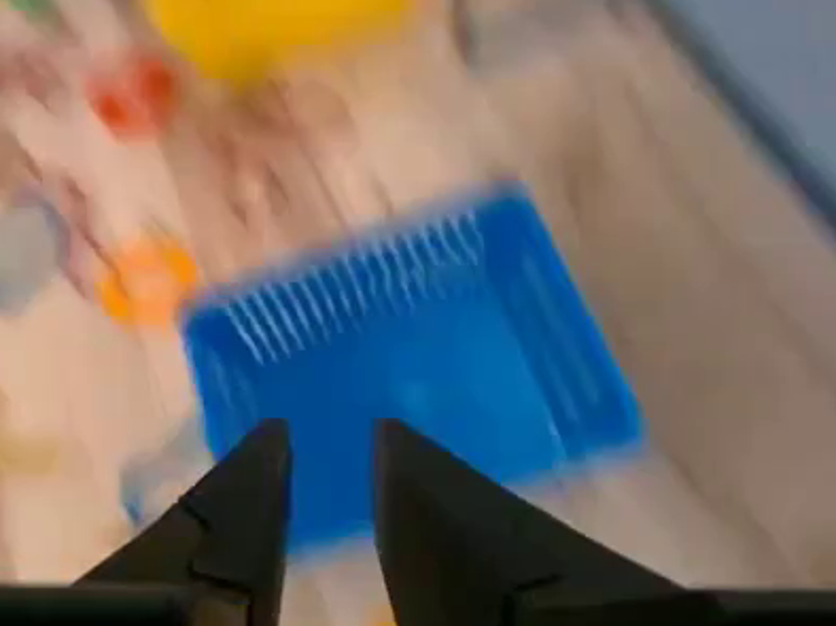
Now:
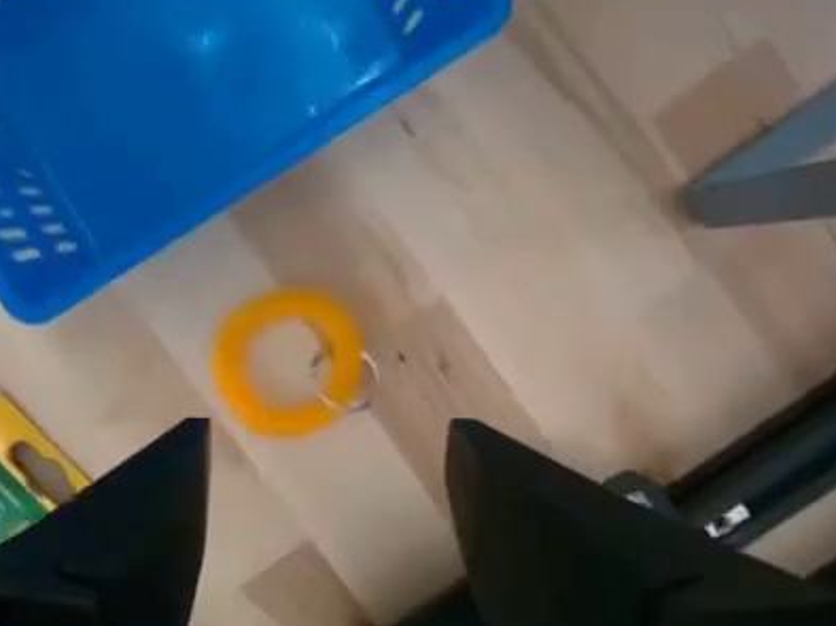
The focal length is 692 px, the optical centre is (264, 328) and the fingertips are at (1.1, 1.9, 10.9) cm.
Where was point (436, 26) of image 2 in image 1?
[592, 424]
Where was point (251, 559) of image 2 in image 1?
out of view
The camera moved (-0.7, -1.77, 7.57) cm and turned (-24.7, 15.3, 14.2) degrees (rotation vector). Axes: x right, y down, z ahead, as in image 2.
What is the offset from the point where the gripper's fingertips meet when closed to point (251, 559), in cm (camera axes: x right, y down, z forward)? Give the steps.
Match in image 1: out of view, so can't triangulate
Depth ≈ 24.8 cm
Right of the camera = (x − centre x) × depth / focal length = (251 − 264) × 24.8 / 692 = -0.5 cm
Down from the camera = (y − centre y) × depth / focal length = (559 − 328) × 24.8 / 692 = 8.3 cm
Offset = (right, down, depth) − fingertips = (-0.5, 8.3, 24.8) − (1.1, 1.9, 10.9) = (-1.6, 6.4, 13.9) cm
Between the fingers? no
